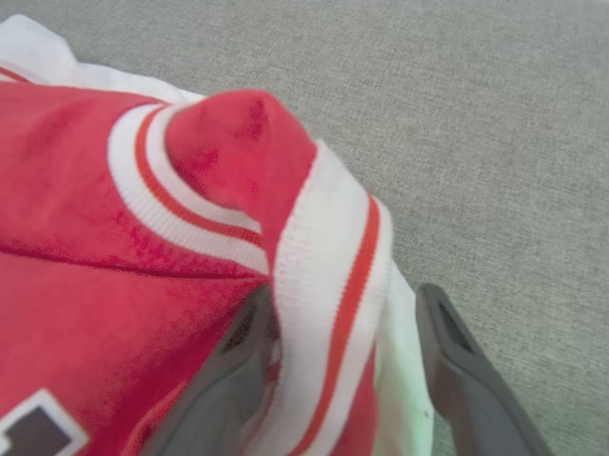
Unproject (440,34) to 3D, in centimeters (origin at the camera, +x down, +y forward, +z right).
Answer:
(-10.8, 21.9, 7.6)

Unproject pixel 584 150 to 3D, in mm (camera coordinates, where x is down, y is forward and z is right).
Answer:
(-36, 177, 129)

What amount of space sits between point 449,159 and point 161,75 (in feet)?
0.50

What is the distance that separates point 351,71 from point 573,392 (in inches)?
6.79

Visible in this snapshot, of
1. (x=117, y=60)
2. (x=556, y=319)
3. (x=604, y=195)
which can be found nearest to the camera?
(x=556, y=319)

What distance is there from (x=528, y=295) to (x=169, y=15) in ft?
0.79

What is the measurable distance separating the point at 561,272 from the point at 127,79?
21.0 cm

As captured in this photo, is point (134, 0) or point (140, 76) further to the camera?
point (134, 0)

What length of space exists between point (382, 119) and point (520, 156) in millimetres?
66

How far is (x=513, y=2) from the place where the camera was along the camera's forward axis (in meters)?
0.23

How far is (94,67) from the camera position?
20.2 cm

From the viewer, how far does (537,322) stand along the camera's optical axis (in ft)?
0.48

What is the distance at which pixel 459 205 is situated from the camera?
0.551ft

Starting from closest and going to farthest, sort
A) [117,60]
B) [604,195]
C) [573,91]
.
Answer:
[604,195]
[573,91]
[117,60]

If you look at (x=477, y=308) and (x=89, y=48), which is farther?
(x=89, y=48)

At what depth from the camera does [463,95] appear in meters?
0.20

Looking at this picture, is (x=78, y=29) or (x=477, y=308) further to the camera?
(x=78, y=29)

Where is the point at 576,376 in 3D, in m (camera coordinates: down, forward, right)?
(0.053, 0.137, 0.097)

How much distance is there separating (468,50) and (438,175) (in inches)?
3.42

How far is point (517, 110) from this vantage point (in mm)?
190

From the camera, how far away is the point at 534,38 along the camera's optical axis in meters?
0.21

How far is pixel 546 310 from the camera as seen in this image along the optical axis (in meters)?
0.15

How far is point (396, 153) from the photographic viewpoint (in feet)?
0.60
